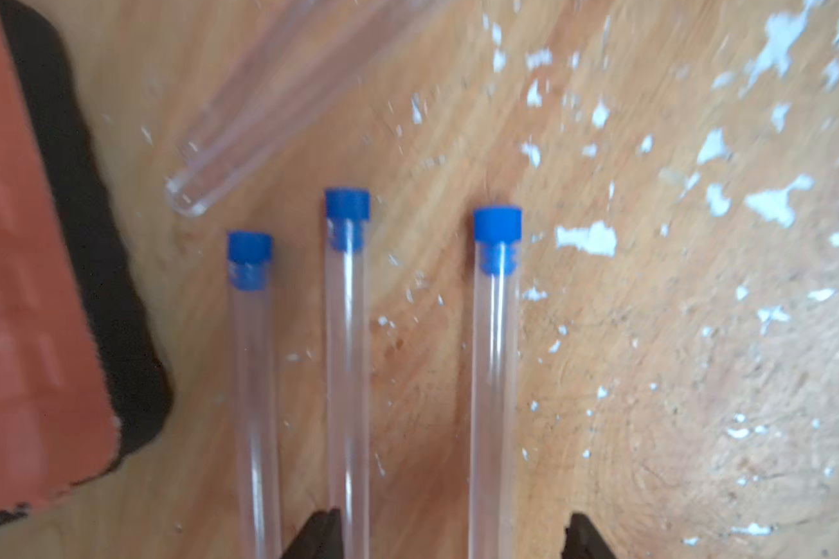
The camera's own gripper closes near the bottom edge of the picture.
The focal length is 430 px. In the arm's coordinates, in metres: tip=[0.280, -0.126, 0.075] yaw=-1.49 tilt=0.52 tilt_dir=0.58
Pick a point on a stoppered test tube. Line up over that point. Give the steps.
Stoppered test tube: pixel (344, 201)
Spot straight below the gripper: (502, 442)
Error right in the picture ≈ -0.053 m
Error up in the picture ≈ 0.080 m
Picture right, in the arm's axes = (cos(yaw), sin(yaw)) = (cos(-1.49), sin(-1.49)) = (0.081, -0.997)
Picture up, in the arm's axes = (-sin(yaw), cos(yaw)) = (0.997, 0.081)
Move = error right × picture right + error up × picture up = -0.053 × (0.081, -0.997) + 0.080 × (0.997, 0.081) = (0.075, 0.059) m
Goal = tip + move = (0.280, -0.126) + (0.075, 0.059) = (0.355, -0.067) m
Length of the move = √(0.075² + 0.059²) = 0.095 m
Lined up before moving (within 0.02 m)? 0.095 ≥ 0.02, so no
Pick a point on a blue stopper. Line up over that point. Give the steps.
Blue stopper: pixel (251, 247)
Spot straight below the gripper: (502, 442)
Error right in the picture ≈ -0.092 m
Error up in the picture ≈ 0.066 m
Picture right, in the arm's axes = (cos(yaw), sin(yaw)) = (cos(-1.49), sin(-1.49)) = (0.081, -0.997)
Picture up, in the arm's axes = (-sin(yaw), cos(yaw)) = (0.997, 0.081)
Move = error right × picture right + error up × picture up = -0.092 × (0.081, -0.997) + 0.066 × (0.997, 0.081) = (0.058, 0.097) m
Goal = tip + move = (0.280, -0.126) + (0.058, 0.097) = (0.338, -0.029) m
Length of the move = √(0.058² + 0.097²) = 0.113 m
Lined up before moving (within 0.02 m)? 0.113 ≥ 0.02, so no
